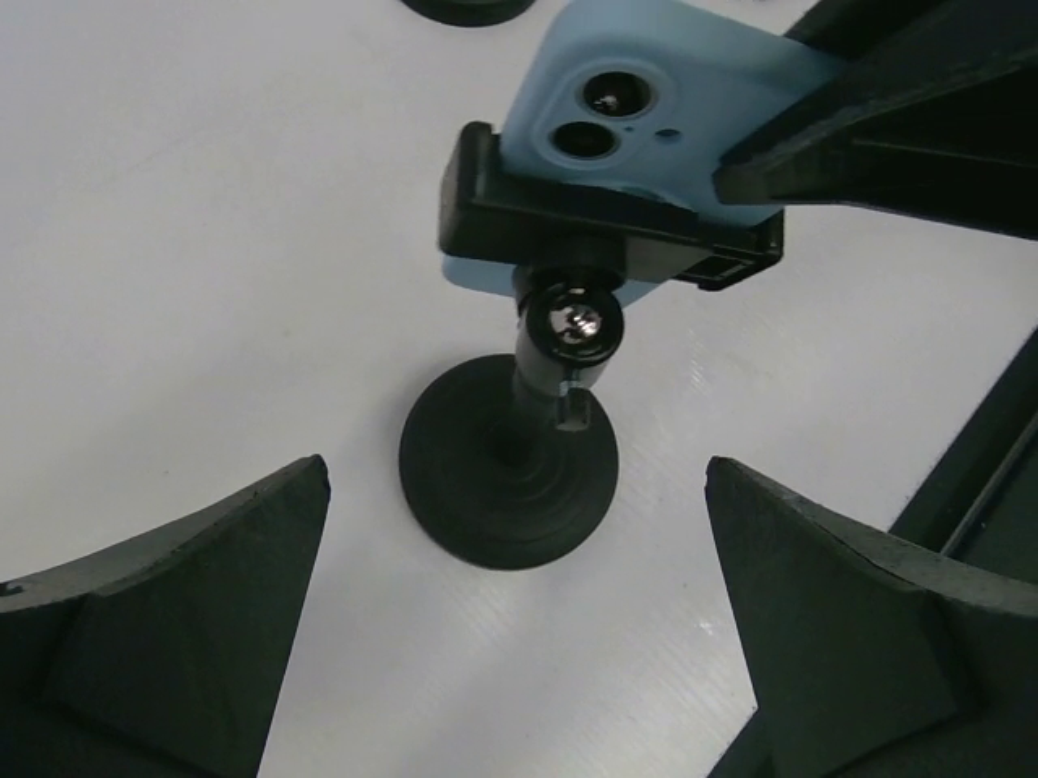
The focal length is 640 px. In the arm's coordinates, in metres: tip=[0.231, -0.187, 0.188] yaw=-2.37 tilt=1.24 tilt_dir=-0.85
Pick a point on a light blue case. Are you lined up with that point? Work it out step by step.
Light blue case: at (719, 73)
Where the gripper would land, going straight down: (476, 556)
Gap right in the image ≈ 0.033 m
Gap up in the image ≈ 0.066 m
Image right, in the arm's axes = (cos(yaw), sin(yaw)) = (cos(-2.37), sin(-2.37)) = (-0.717, -0.697)
Image up, in the arm's axes = (-sin(yaw), cos(yaw)) = (0.697, -0.717)
Move = gap right · image right + gap up · image up = 0.033 · (-0.717, -0.697) + 0.066 · (0.697, -0.717) = (0.022, -0.070) m
Goal = tip + move = (0.231, -0.187) + (0.022, -0.070) = (0.253, -0.257) m
Distance to move = √(0.022² + (-0.070)²) = 0.073 m
Lined up (within 0.02 m)? 0.073 ≥ 0.02, so no
